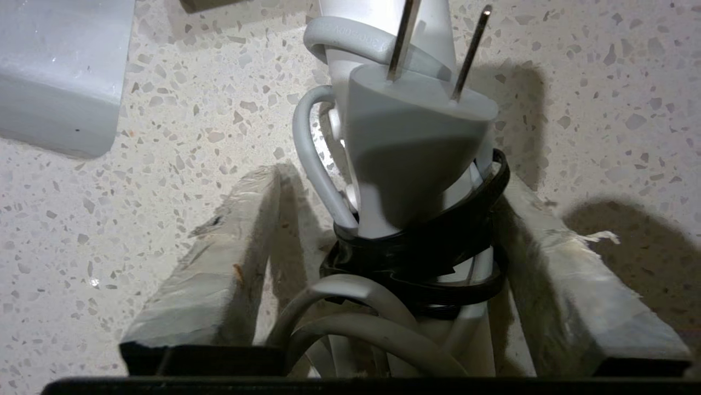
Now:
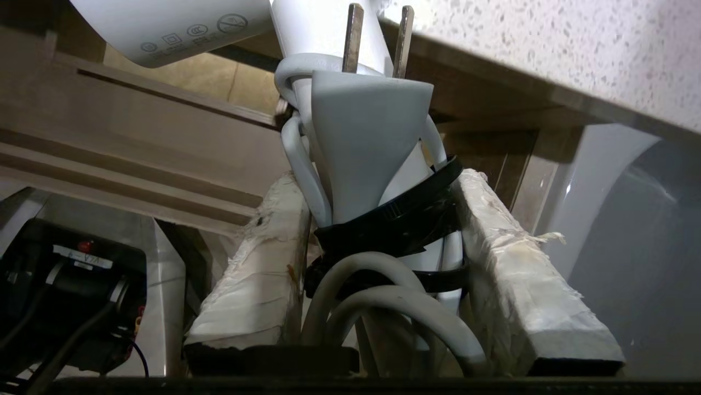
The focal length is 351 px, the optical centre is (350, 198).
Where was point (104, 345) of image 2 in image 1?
out of view
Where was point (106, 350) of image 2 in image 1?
out of view
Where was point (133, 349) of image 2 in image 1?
out of view
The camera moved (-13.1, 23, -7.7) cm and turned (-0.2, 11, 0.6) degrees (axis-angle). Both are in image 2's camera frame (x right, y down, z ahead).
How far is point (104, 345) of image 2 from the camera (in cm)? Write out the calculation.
Same point in image 1: out of view, so can't triangulate
Depth ≈ 94.2 cm
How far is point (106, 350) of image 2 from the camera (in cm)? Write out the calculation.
Same point in image 1: out of view, so can't triangulate
Depth ≈ 94.3 cm
